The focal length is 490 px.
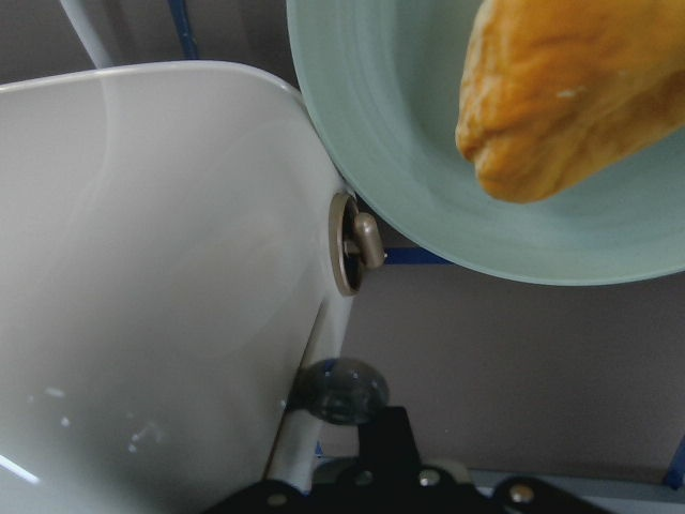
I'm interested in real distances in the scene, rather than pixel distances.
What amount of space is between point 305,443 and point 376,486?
38 millimetres

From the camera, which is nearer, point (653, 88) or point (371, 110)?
point (653, 88)

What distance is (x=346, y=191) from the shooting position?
0.194 m

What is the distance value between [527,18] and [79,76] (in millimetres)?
164

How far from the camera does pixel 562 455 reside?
0.317 m

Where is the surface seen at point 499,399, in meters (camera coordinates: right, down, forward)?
(0.089, 0.087, 0.294)

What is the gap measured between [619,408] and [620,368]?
0.035 metres

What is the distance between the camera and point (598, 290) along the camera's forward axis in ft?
0.765

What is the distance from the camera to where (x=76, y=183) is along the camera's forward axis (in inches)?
4.98

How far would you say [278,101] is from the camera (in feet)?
0.577

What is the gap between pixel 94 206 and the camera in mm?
119

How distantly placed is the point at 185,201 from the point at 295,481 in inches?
3.20

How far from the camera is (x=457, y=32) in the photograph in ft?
0.571

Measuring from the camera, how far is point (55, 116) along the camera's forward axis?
162 millimetres

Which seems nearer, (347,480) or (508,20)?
(347,480)

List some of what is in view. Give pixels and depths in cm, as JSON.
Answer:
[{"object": "round dial", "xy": [359, 241], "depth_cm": 18.8}, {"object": "dark lever knob", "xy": [344, 391], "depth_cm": 14.2}]

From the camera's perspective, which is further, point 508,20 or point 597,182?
point 597,182

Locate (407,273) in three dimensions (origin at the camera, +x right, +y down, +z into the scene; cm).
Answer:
(2.9, 1.0, 24.7)
